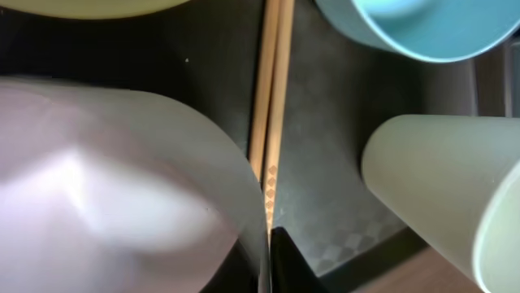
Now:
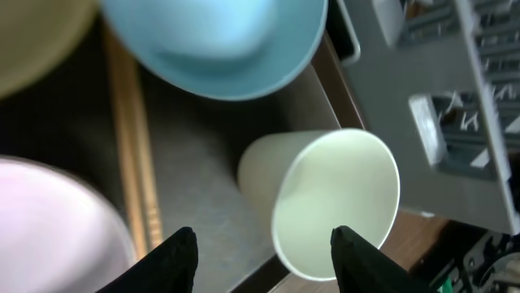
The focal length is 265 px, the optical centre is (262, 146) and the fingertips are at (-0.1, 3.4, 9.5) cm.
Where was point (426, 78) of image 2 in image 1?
out of view
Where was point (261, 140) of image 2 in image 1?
[402, 121]
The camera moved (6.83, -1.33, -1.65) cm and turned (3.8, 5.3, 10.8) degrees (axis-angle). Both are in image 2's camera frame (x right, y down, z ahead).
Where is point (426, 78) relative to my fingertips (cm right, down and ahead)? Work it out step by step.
Same point in image 1: out of view, so can't triangulate
Estimated depth: about 15.7 cm
Right of the camera = (x - centre x) * depth / focal length = (426 - 262) * 15.7 / 265 = 9.7 cm
Down from the camera = (y - centre y) * depth / focal length = (78 - 146) * 15.7 / 265 = -4.0 cm
From the fingertips = (right, down, depth) - fingertips = (9.7, -4.0, 15.7) - (-0.1, 3.4, 9.5) = (9.8, -7.4, 6.2) cm
Between the fingers? no
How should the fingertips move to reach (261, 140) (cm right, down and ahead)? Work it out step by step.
Same point in image 1: (402, 121)
Lens distortion: small
Without the rotation = (402, 121) rotated by (-3.8, -5.3, -10.8) degrees = (366, 117)
Parallax in x = 366 - 261 = 105 px
Pixels from centre = 366 - 262 = 104 px
Depth = (focal length * move right - pixels from centre * move ahead) / parallax = (265 * 6.83 - 104 * (-1.65)) / 105 = (1809.95 - (-171.6)) / 105 = 1981.55 / 105 = 18.9 cm
Right of the camera = (x - centre x) * depth / focal length = (261 - 262) * 18.9 / 265 = -0.1 cm
Down from the camera = (y - centre y) * depth / focal length = (140 - 146) * 18.9 / 265 = -0.4 cm
From the fingertips = (right, down, depth) - fingertips = (-0.1, -0.4, 18.9) - (-0.1, 3.4, 9.5) = (0.0, -3.8, 9.4) cm
Between the fingers? no
